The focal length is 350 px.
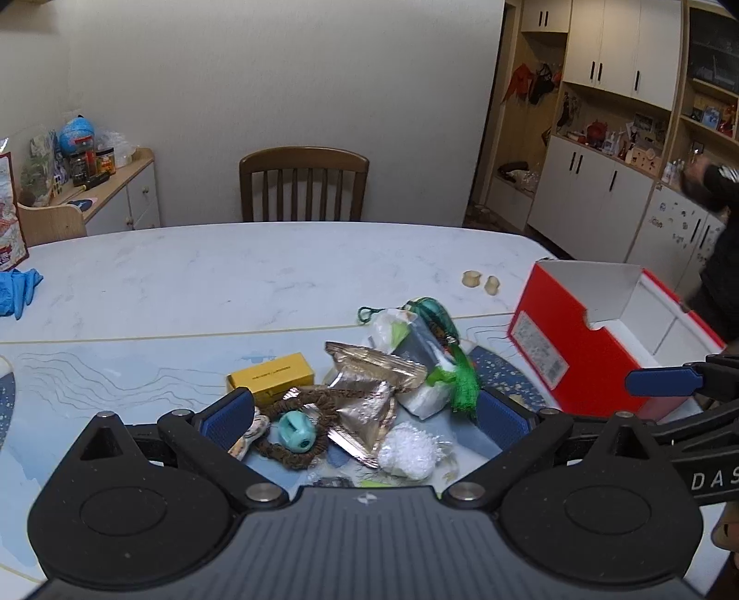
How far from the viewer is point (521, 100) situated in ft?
8.026

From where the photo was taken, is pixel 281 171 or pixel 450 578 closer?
pixel 450 578

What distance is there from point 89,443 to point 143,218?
1086 mm

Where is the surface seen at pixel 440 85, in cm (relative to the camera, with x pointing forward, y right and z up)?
(108.9, 28.3, 84.2)

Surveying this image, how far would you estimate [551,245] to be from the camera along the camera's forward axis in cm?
241.3

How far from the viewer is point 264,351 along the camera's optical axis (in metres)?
0.349

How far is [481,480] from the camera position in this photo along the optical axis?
6.4cm

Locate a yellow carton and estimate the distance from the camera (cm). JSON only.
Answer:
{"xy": [272, 374], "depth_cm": 28.5}

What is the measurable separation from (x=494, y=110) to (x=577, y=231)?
138.7cm

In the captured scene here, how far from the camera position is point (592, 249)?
193.4cm

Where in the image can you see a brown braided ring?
(291, 459)

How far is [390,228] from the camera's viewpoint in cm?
63.8

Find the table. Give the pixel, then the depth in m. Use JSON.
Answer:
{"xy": [184, 277], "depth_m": 0.437}

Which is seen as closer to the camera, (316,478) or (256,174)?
(316,478)

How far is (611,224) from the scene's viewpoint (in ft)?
5.737

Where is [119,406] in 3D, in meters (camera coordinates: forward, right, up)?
(0.257, -0.234, -0.094)

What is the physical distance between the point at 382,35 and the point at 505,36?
224.5 centimetres

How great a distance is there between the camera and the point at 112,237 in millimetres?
512

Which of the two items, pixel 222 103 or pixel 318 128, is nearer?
pixel 222 103

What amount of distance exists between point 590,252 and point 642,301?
1892 millimetres
